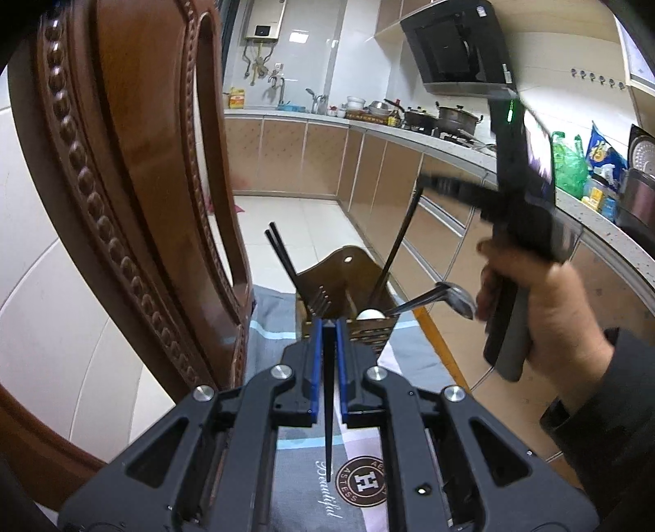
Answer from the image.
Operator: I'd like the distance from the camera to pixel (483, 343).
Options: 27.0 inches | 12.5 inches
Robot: 27.0 inches
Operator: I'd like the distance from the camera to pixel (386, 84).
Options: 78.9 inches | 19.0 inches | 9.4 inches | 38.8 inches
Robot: 78.9 inches
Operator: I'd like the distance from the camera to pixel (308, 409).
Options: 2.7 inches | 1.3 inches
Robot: 2.7 inches
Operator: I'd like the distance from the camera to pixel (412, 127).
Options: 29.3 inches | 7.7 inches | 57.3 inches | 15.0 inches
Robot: 57.3 inches
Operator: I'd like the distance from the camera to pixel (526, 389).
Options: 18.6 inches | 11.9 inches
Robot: 18.6 inches
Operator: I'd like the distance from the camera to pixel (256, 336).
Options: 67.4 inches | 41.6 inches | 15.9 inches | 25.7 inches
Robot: 15.9 inches
